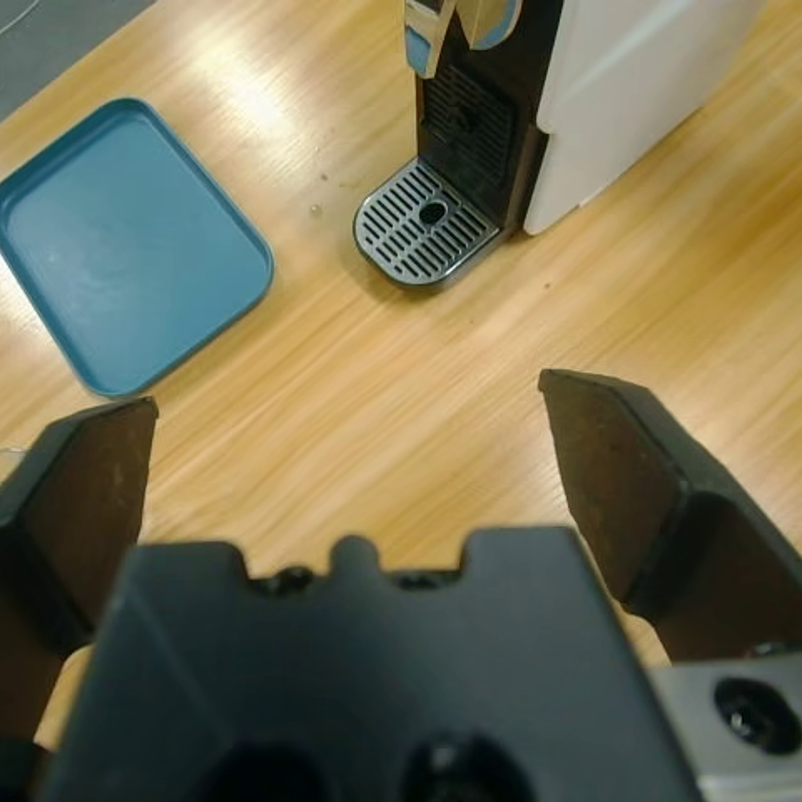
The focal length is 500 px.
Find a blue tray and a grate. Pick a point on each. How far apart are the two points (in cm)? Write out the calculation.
Blue tray: at (132, 254), depth ≈ 39.1 cm
Grate: at (418, 233), depth ≈ 33.5 cm
Offset in the image plane ≈ 21.8 cm
Depth offset = 39.1 - 33.5 = 5.6 cm
Straight-line distance = √(offset in the image plane² + depth offset²) = √(21.8² + 5.6²) = 22.5 cm
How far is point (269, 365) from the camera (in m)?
0.357
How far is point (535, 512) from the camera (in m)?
0.309
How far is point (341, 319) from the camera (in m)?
0.357
